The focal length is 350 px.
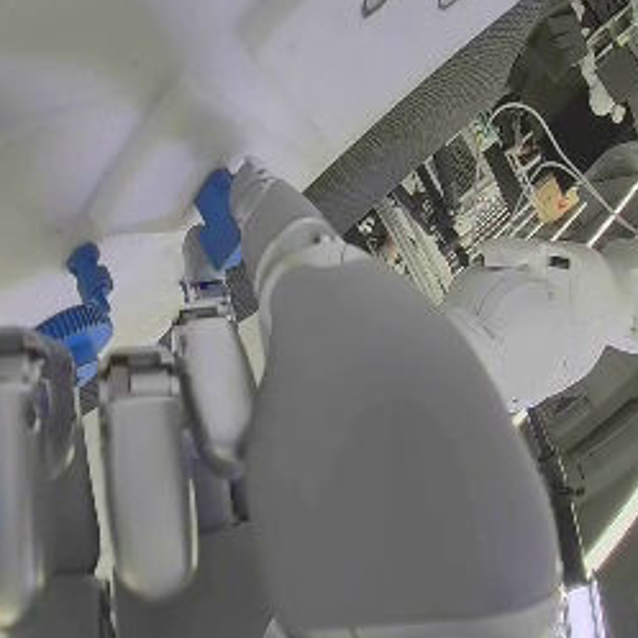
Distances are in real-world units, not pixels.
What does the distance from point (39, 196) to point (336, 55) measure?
107 millimetres

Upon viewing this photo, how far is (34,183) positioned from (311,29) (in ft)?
0.288

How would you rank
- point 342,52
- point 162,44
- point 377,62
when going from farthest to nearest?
point 377,62 > point 342,52 > point 162,44

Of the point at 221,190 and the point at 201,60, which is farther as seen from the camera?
the point at 221,190

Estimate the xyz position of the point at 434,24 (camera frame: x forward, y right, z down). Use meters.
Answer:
(0.138, 0.056, -0.111)

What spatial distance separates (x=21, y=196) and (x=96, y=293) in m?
0.048

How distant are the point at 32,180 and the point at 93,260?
0.048 m

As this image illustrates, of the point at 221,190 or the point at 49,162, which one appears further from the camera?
the point at 221,190

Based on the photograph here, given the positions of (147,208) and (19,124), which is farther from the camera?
(147,208)

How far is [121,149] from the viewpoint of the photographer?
0.283 feet

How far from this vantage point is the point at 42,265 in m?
0.096

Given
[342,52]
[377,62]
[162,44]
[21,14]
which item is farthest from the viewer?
[377,62]

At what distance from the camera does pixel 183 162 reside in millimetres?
113

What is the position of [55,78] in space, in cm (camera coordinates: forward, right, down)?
(5.3, -5.5, -4.1)

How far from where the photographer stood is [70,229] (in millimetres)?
95

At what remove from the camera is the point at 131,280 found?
6.53 inches

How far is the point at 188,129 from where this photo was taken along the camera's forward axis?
100mm

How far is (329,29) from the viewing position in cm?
9.9

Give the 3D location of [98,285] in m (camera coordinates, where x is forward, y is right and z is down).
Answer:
(0.112, -0.081, -0.010)

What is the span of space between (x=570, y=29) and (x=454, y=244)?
1814mm

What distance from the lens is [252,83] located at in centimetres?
10.2

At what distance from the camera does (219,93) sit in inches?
3.78
